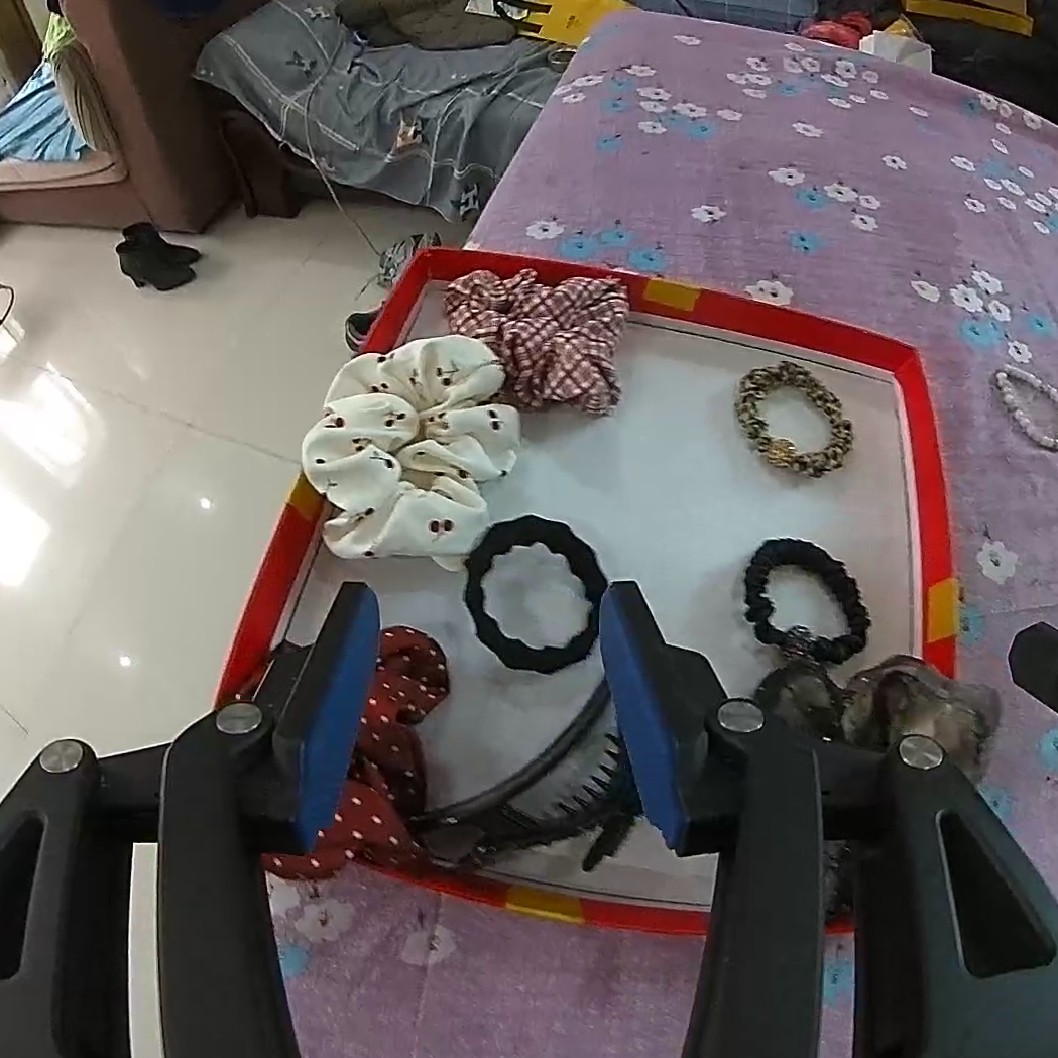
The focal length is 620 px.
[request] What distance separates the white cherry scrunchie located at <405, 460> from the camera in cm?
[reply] 23.2 cm
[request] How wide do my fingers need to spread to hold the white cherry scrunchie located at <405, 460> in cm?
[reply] 8.4 cm
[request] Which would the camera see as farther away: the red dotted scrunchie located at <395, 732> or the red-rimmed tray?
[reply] The red-rimmed tray
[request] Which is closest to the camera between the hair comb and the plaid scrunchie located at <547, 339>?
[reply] The hair comb
